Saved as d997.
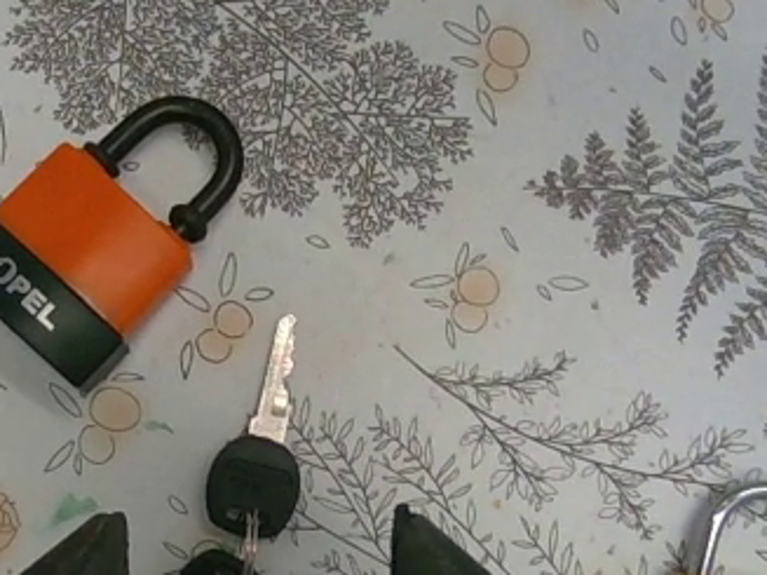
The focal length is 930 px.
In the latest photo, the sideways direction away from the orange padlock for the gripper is right.
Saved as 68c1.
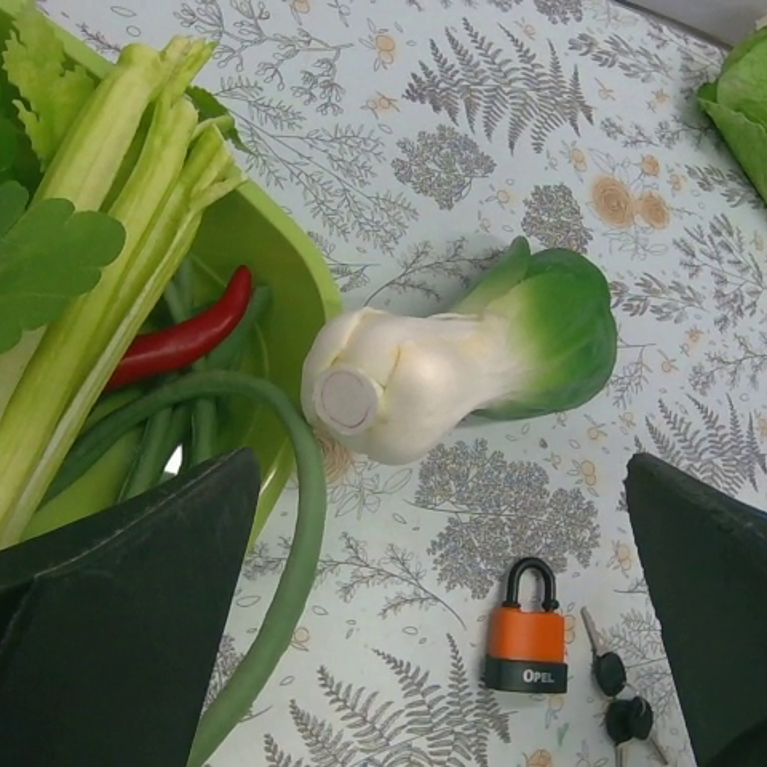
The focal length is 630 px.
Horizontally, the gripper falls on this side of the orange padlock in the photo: left
